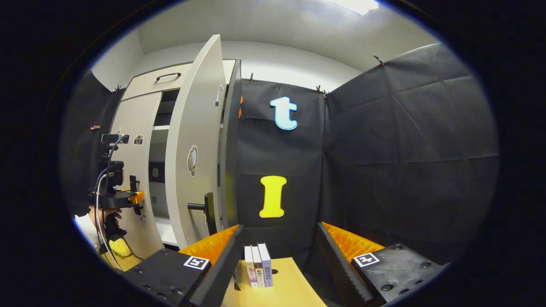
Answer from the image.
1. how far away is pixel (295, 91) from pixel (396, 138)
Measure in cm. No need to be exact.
That's roughly 87 cm.
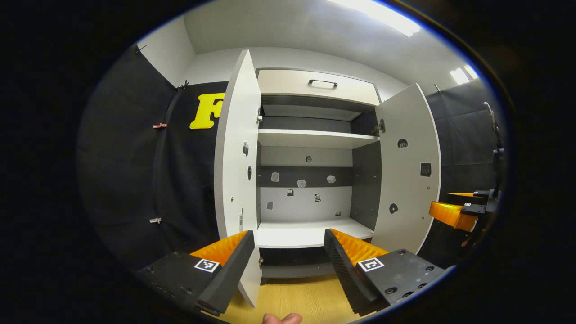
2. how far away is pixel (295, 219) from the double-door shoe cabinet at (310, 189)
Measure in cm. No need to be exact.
That's roughly 22 cm.
